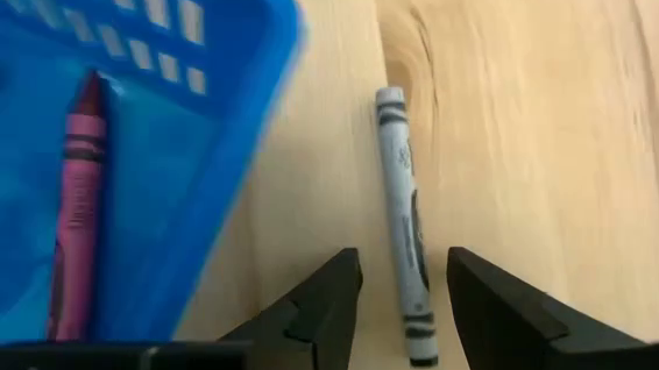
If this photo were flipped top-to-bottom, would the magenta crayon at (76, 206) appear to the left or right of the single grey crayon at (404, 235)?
Left.
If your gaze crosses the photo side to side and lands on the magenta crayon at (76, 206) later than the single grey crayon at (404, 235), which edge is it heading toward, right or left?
Left.
